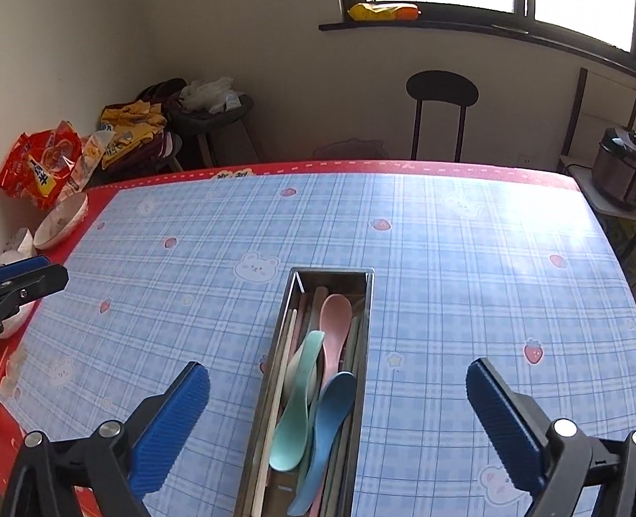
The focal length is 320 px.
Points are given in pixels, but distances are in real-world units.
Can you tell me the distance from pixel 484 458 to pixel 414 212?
355 millimetres

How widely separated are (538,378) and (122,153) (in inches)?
44.30

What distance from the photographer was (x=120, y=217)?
0.615 m

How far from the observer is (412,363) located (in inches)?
12.21

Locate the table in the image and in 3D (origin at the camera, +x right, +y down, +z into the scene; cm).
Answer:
(467, 248), at (20.4, -1.5, 40.2)

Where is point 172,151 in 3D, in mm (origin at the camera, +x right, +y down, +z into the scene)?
(-488, -361, 942)

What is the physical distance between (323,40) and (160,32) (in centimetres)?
73.6

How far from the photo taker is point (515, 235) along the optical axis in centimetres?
40.2

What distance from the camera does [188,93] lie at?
1.045 m

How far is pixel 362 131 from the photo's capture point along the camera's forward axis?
4.067 feet

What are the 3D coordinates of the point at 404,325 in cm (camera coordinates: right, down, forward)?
(9.7, 7.5, 34.3)

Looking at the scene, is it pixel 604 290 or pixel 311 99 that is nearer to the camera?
pixel 604 290

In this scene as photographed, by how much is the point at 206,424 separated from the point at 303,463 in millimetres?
117

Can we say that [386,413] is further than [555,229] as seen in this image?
No

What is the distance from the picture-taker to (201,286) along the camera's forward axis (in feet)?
1.423

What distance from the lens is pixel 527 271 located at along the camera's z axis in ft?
1.173

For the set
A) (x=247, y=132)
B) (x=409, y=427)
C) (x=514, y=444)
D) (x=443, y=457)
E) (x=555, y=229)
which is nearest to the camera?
(x=514, y=444)

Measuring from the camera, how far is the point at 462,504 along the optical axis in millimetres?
200
